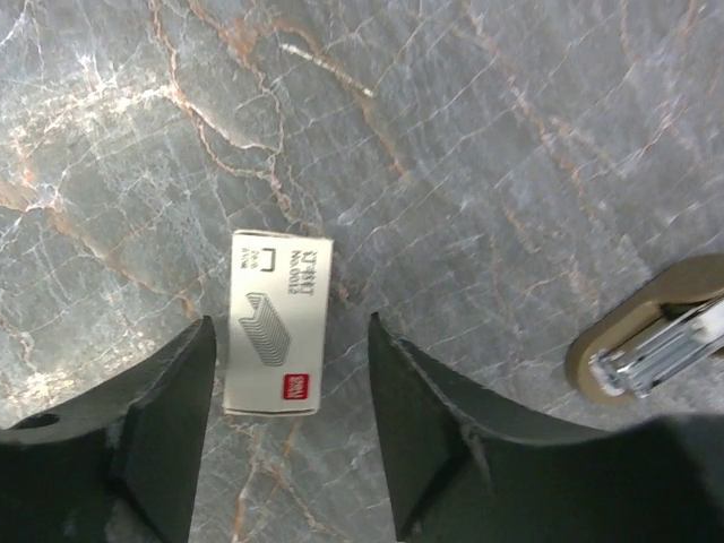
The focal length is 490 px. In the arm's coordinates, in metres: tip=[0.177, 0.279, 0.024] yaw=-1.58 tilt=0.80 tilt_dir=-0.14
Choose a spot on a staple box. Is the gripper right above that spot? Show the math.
Staple box: pixel (278, 308)
Where the gripper would land: (290, 326)
Gap right in the image ≈ -0.004 m
Gap up in the image ≈ 0.006 m
Image right, in the arm's axes = (cos(yaw), sin(yaw)) = (cos(-1.58), sin(-1.58)) = (-0.009, -1.000)
Image up, in the arm's axes = (-sin(yaw), cos(yaw)) = (1.000, -0.009)
Move = gap right × image right + gap up × image up = -0.004 × (-0.009, -1.000) + 0.006 × (1.000, -0.009) = (0.006, 0.004) m
Target = tip + move = (0.177, 0.279) + (0.006, 0.004) = (0.183, 0.283) m
Distance to move = √(0.006² + 0.004²) = 0.007 m
Lined up (within 0.02 m)? 0.007 < 0.02, so yes
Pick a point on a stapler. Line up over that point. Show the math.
Stapler: pixel (673, 334)
Where the gripper would land: (290, 326)
Gap right in the image ≈ 0.129 m
Gap up in the image ≈ -0.005 m
Image right, in the arm's axes = (cos(yaw), sin(yaw)) = (cos(-1.58), sin(-1.58)) = (-0.009, -1.000)
Image up, in the arm's axes = (-sin(yaw), cos(yaw)) = (1.000, -0.009)
Move = gap right × image right + gap up × image up = 0.129 × (-0.009, -1.000) + (-0.005) × (1.000, -0.009) = (-0.006, -0.129) m
Target = tip + move = (0.177, 0.279) + (-0.006, -0.129) = (0.171, 0.150) m
Distance to move = √((-0.006)² + (-0.129)²) = 0.129 m
Lined up already (within 0.02 m)? 0.129 ≥ 0.02, so no
